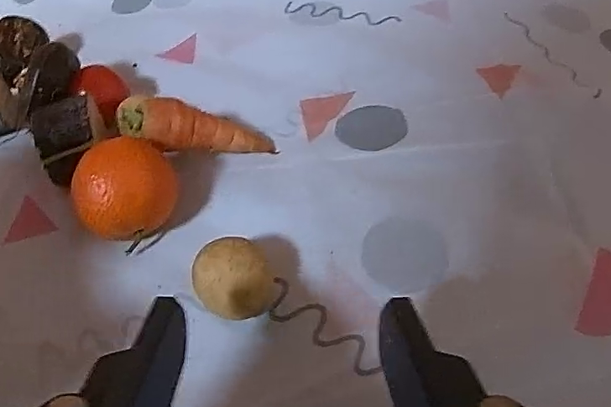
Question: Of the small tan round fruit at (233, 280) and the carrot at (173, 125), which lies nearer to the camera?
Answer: small tan round fruit

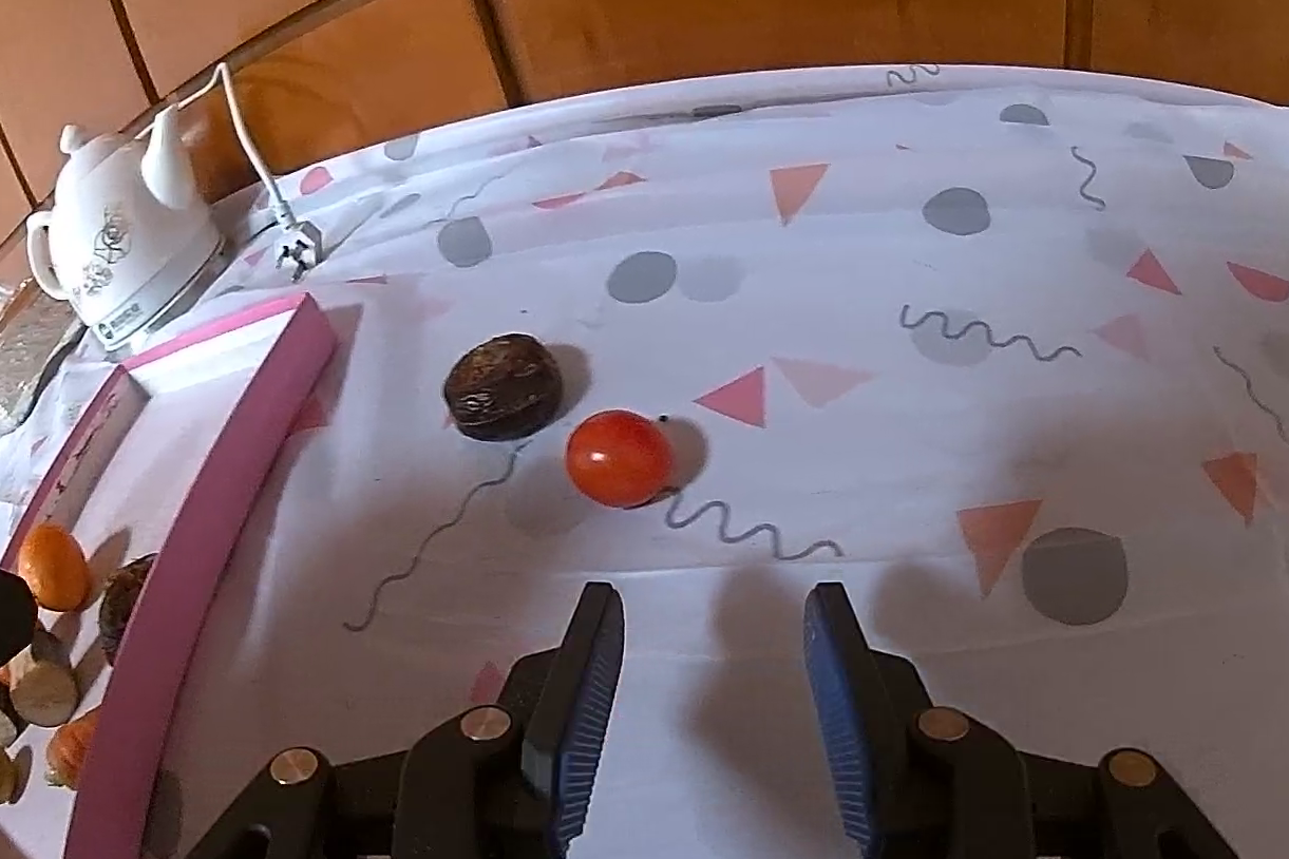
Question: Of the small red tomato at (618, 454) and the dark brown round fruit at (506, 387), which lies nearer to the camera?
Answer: small red tomato

